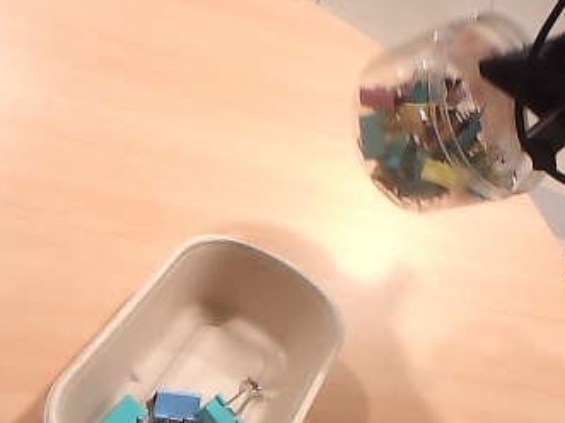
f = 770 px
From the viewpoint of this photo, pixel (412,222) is 64 cm away.
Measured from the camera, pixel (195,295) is 49 cm away.
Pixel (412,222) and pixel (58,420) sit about 36 cm from each other.
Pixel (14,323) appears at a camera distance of 45 cm.
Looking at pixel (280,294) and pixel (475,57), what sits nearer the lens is pixel (475,57).
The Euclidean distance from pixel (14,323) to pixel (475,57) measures 30 cm.
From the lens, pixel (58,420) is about 36 cm away.
